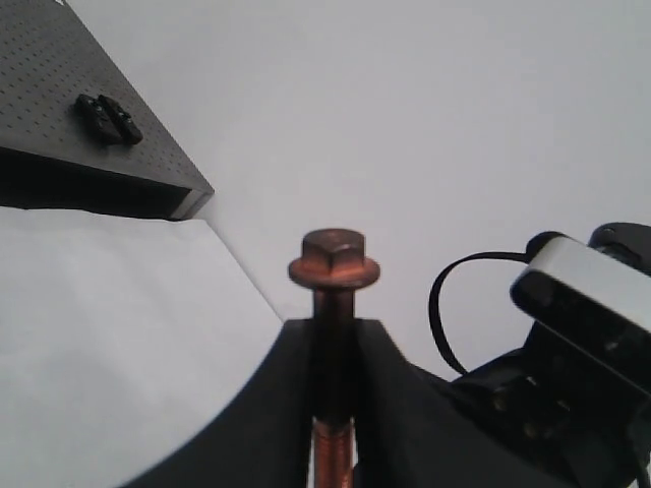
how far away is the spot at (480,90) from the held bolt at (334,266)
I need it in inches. 28.5 in
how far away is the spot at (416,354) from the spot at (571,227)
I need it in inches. 11.4 in
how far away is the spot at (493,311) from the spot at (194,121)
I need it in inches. 24.9 in
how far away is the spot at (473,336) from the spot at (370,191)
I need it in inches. 10.7 in
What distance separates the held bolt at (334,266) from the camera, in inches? 4.0 in
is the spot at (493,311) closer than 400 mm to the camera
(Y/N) N
